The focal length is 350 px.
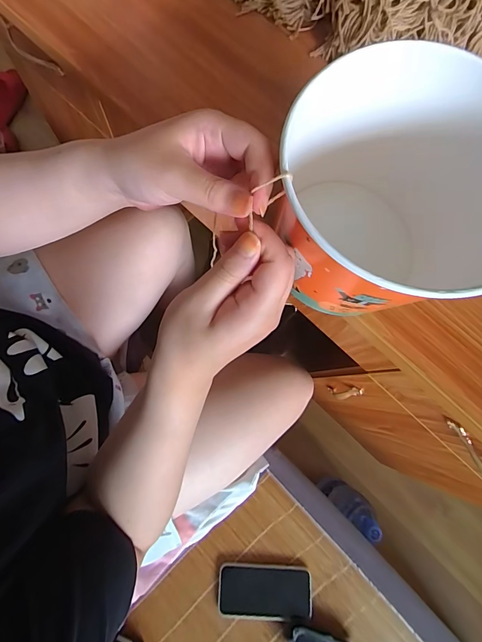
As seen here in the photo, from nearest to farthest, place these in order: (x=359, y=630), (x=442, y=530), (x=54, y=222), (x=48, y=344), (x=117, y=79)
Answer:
1. (x=54, y=222)
2. (x=117, y=79)
3. (x=48, y=344)
4. (x=359, y=630)
5. (x=442, y=530)

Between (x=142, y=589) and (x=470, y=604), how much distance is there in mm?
874

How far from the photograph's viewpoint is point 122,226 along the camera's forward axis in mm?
518

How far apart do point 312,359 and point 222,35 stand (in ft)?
2.38

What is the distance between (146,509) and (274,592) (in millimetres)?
430

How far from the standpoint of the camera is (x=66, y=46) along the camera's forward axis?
351 millimetres

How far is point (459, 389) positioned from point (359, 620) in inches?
18.90

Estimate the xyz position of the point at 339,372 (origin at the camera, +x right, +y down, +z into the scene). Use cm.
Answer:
(16.4, 8.6, 60.7)

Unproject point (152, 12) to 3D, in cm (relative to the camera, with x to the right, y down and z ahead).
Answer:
(-9.9, -34.5, 36.7)

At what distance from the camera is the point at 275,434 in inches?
20.40

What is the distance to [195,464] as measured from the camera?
1.572 feet

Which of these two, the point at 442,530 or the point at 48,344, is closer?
the point at 48,344

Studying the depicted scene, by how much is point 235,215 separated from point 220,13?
0.32 metres

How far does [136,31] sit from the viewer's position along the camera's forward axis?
0.36 metres

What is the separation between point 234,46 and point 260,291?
32.8cm

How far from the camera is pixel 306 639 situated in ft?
1.83

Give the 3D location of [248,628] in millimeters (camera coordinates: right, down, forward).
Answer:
(9, 474, 565)

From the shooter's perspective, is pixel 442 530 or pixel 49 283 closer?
pixel 49 283

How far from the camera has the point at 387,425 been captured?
2.006 ft

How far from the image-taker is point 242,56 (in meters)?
0.37

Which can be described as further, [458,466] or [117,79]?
[458,466]

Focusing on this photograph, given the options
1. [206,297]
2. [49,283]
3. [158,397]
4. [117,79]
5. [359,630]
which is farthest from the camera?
[359,630]

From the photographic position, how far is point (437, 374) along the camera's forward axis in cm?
32.2
